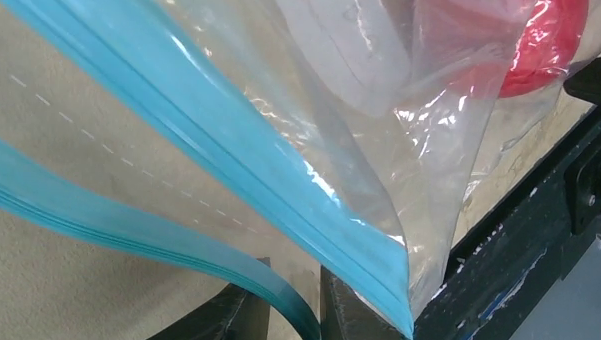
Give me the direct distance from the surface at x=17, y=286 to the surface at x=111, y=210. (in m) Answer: About 0.033 metres.
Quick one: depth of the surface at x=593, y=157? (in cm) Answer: The depth is 33.5 centimetres.
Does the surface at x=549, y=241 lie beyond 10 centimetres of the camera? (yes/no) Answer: yes
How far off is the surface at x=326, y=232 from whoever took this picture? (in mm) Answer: Its depth is about 184 millimetres.
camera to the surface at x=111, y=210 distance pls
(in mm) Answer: I'd say 136 millimetres.
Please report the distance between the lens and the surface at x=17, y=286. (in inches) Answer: About 4.9 inches from the camera.
